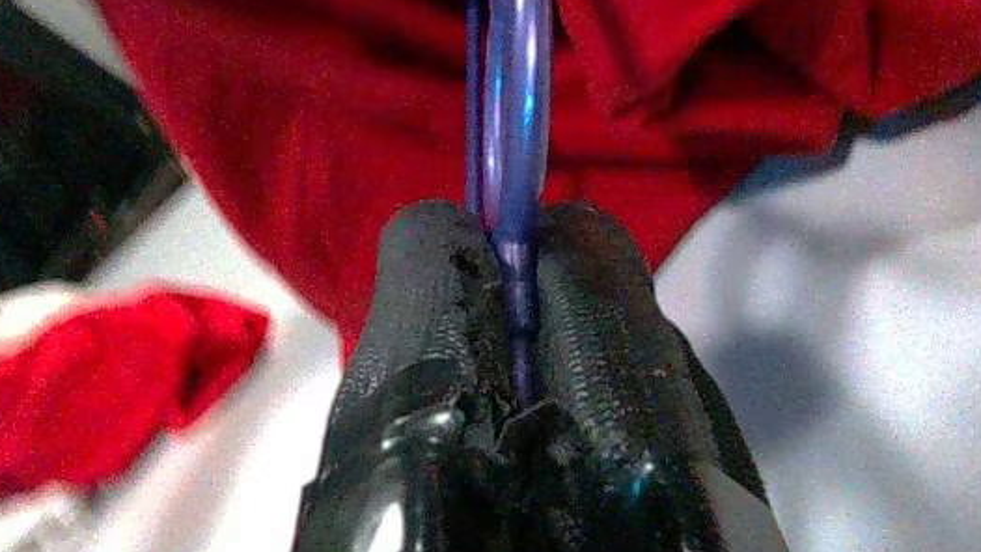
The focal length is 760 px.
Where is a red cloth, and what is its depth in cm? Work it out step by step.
Position in the image: (66, 409)
Edge pixels: (45, 330), (92, 486)
Apparent size = √((92 − 45)² + (486 − 330)²) = 163 px
Actual size ≈ 9.5 cm
Distance from the camera = focal length × actual size / apparent size = 760 × 9.5 / 163 = 44.3 cm
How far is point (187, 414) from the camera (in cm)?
42.2
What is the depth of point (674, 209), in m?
0.223
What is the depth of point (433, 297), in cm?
7.1
